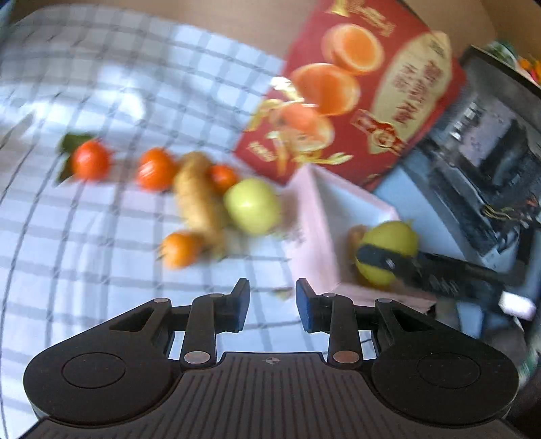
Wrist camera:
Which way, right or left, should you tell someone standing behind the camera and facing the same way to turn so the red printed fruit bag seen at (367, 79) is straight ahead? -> Right
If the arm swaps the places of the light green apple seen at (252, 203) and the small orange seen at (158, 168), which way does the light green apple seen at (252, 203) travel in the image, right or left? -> Left
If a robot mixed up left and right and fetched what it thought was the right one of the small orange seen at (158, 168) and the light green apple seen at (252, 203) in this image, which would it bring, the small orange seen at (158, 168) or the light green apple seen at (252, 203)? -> The small orange
